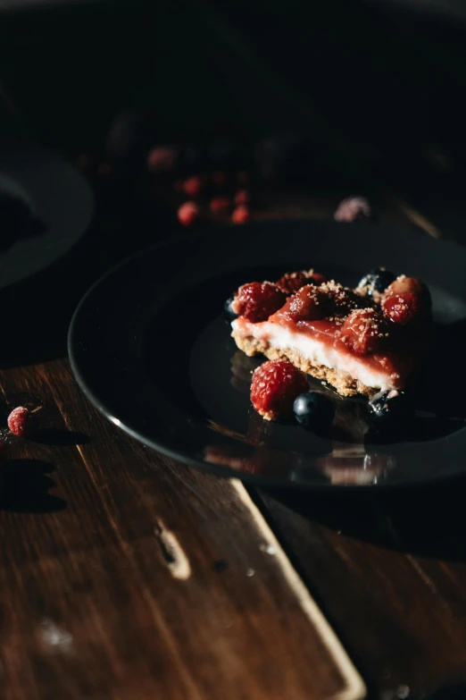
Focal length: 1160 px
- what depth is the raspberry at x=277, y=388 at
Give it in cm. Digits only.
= 43.5
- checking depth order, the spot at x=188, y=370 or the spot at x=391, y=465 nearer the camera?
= spot at x=391, y=465
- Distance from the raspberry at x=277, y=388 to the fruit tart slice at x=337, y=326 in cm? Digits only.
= 4.9
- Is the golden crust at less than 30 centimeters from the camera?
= No
